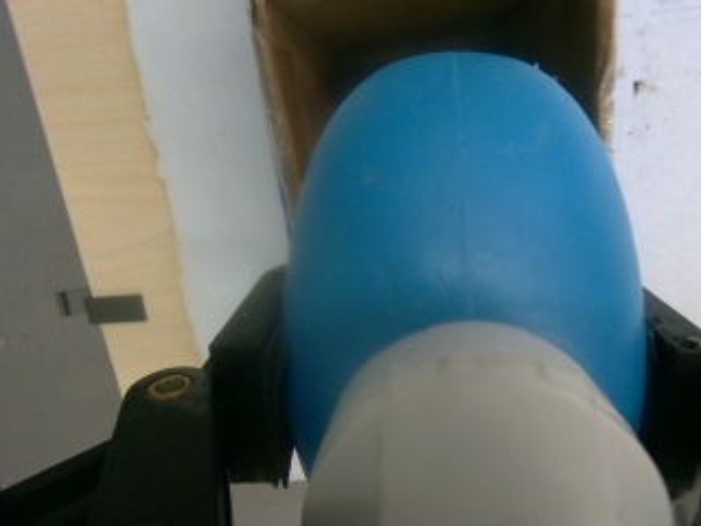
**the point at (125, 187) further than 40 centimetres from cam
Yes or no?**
No

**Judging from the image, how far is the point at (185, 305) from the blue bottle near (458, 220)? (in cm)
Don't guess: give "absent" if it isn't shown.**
31.8 centimetres

